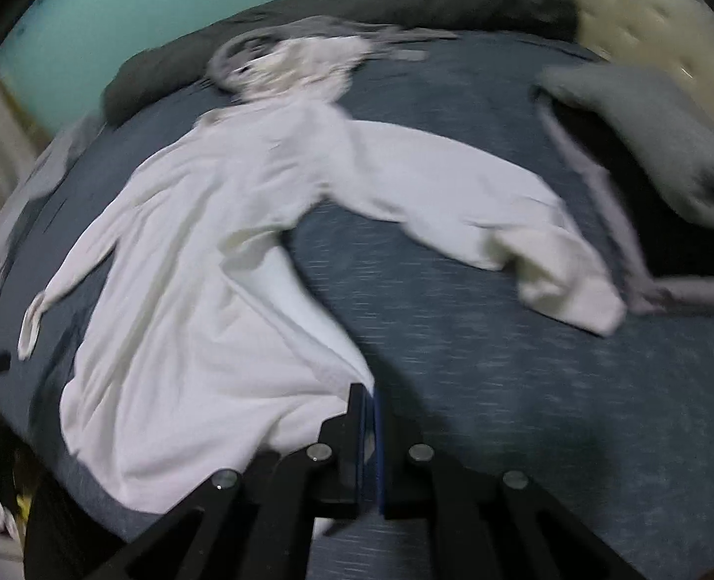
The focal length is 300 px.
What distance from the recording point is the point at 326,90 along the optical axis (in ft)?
1.527

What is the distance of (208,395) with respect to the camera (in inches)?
8.55

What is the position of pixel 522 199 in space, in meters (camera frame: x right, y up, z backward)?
(0.150, 0.086, -0.241)

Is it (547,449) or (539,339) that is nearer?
(547,449)

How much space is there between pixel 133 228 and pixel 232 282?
0.901 feet

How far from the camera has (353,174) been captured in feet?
1.035

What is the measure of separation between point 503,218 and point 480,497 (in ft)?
0.756

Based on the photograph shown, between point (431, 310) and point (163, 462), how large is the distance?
26.1 cm

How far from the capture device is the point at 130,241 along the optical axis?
354mm

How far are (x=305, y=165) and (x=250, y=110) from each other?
0.939 feet

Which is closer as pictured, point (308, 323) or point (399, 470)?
point (399, 470)

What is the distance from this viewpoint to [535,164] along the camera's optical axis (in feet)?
0.945

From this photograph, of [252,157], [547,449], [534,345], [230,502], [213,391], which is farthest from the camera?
[252,157]

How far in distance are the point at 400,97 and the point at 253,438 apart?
1.637ft

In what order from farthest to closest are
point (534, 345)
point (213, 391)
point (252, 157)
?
point (252, 157) → point (213, 391) → point (534, 345)

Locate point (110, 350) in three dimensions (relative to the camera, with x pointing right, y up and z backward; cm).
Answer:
(-27.9, -6.0, -25.6)

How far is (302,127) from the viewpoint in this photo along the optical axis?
38.3 centimetres

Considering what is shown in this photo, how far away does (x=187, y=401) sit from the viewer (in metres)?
0.220

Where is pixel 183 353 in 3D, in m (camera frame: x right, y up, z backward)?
(-0.163, -0.055, -0.247)

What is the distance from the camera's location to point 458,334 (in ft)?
0.676

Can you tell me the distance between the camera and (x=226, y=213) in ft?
1.067

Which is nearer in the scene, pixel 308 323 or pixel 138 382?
pixel 308 323

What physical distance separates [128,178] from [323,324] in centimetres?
63.0
